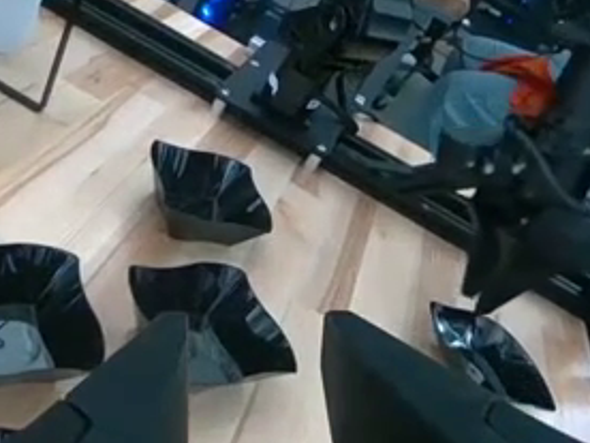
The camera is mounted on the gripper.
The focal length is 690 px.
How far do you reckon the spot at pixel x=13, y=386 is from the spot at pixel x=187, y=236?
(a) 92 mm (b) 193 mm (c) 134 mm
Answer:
(b)
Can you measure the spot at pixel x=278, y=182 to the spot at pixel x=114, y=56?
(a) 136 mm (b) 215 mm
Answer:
(b)
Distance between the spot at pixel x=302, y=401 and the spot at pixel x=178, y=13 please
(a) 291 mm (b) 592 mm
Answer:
(b)
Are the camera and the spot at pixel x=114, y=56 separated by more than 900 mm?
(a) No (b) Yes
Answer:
(a)
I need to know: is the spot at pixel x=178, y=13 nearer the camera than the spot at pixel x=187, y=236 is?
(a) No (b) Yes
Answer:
(a)
